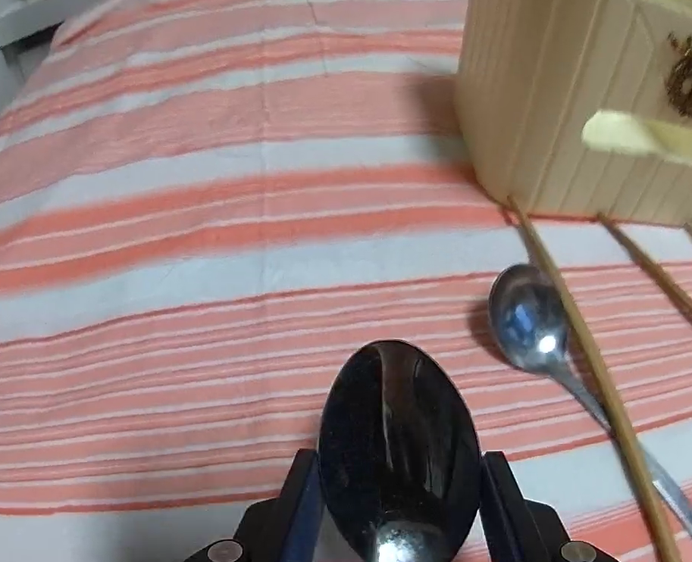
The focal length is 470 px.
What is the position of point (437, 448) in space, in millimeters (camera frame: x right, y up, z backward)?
(20, -37, -97)

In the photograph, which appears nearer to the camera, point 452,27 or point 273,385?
point 273,385

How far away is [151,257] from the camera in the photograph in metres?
0.206

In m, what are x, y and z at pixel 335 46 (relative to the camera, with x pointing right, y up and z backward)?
(-0.012, 0.186, -0.337)

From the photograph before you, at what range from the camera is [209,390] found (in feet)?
0.540

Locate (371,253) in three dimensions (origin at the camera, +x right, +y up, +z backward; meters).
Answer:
(0.011, 0.012, -0.202)

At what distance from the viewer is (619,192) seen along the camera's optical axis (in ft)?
0.662

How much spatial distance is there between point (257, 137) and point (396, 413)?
0.669ft

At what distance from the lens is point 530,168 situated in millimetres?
198

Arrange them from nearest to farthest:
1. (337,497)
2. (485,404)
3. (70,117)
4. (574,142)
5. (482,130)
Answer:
(337,497), (485,404), (574,142), (482,130), (70,117)

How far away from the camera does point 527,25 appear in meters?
0.156

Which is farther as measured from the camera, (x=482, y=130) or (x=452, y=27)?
(x=452, y=27)

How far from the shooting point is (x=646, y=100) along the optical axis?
15.8 cm

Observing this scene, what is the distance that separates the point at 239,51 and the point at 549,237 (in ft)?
0.928

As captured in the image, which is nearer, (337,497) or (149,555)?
(337,497)

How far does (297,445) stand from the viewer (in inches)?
5.94

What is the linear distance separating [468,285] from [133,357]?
0.141m

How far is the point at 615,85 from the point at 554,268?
0.084m

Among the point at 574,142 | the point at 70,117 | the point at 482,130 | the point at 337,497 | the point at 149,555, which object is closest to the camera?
the point at 337,497

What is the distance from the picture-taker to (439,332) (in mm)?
178

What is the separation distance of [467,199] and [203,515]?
0.182 m

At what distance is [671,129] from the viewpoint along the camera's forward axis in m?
0.168

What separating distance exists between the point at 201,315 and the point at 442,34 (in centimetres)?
31.4
